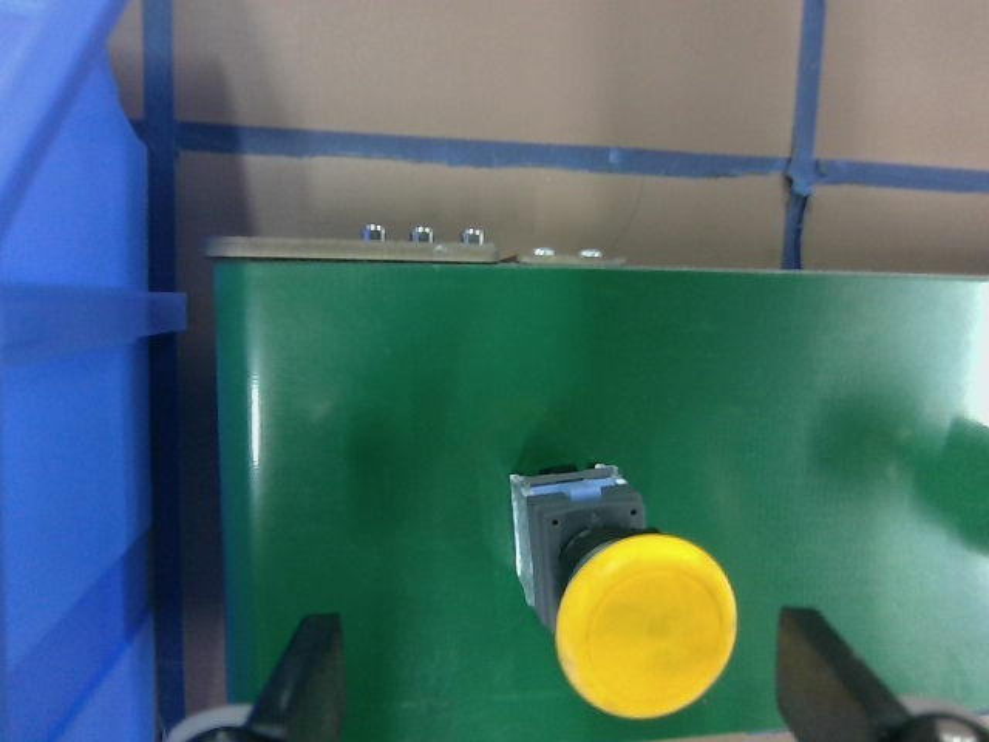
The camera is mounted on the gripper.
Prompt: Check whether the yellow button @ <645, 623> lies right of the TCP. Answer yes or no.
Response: yes

